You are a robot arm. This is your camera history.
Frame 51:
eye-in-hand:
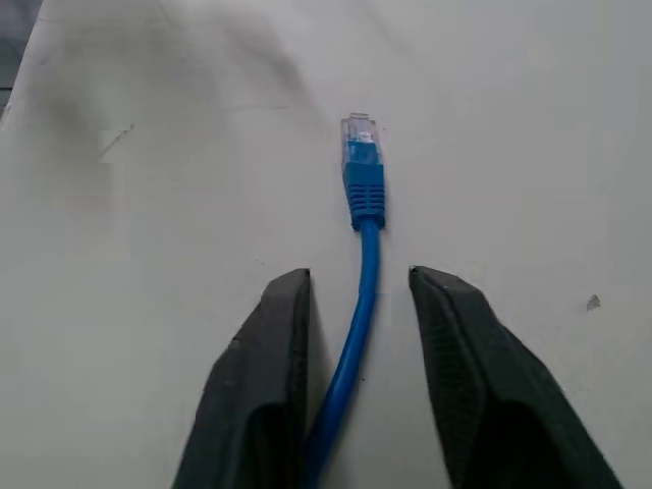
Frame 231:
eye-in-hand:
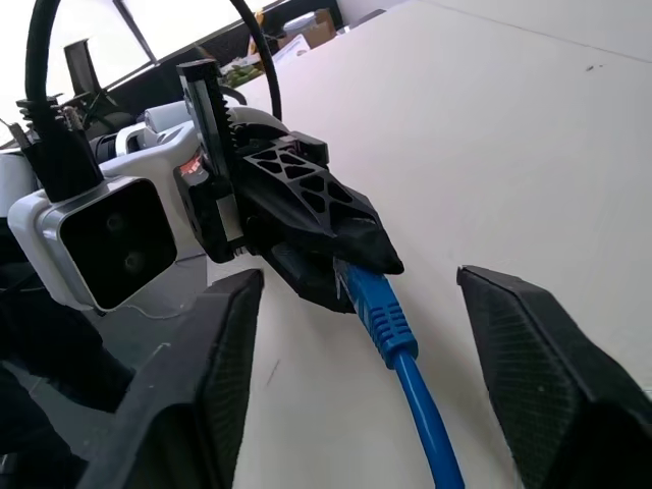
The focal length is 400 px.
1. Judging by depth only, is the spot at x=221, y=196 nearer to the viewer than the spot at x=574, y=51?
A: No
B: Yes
B
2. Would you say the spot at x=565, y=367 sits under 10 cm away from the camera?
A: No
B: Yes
B
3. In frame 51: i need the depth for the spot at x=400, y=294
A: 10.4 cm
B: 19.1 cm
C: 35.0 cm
A
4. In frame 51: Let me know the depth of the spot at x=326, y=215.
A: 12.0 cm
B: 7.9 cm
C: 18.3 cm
A
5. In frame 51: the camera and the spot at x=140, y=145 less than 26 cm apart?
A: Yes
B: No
A
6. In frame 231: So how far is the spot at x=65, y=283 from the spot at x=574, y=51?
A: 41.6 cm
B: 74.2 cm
A
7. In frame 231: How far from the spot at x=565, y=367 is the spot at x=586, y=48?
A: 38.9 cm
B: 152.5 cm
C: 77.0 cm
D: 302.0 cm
A
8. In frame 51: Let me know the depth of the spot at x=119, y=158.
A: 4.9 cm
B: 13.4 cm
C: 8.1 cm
B
